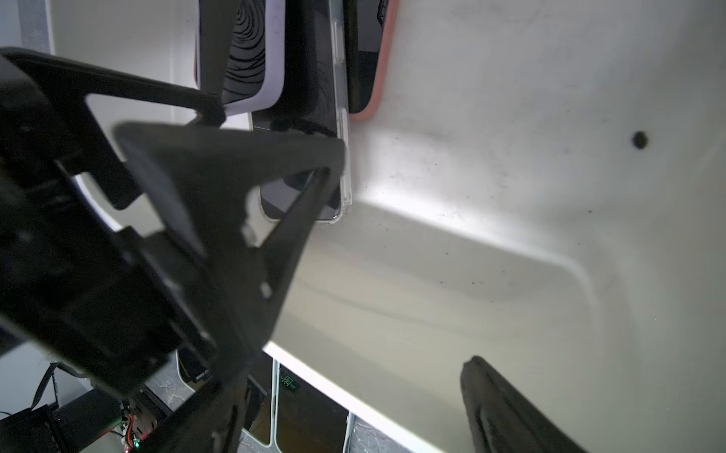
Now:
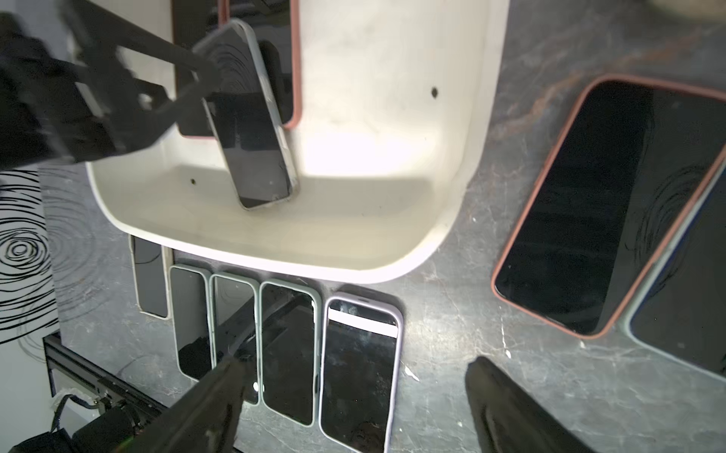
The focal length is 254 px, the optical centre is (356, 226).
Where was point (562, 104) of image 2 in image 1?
out of view
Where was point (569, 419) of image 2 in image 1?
out of view
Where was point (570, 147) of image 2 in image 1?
out of view
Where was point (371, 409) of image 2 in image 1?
out of view
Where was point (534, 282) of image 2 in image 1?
out of view
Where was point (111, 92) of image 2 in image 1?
moved
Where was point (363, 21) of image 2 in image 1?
out of view
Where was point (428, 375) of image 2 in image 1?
out of view
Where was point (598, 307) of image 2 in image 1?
out of view
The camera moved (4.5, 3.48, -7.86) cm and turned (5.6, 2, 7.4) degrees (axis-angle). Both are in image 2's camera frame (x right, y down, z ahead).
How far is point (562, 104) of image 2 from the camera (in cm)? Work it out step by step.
Match in image 1: out of view, so can't triangulate
Depth ≈ 16.9 cm
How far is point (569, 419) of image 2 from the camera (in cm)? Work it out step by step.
Match in image 1: out of view, so can't triangulate
Depth ≈ 19.3 cm
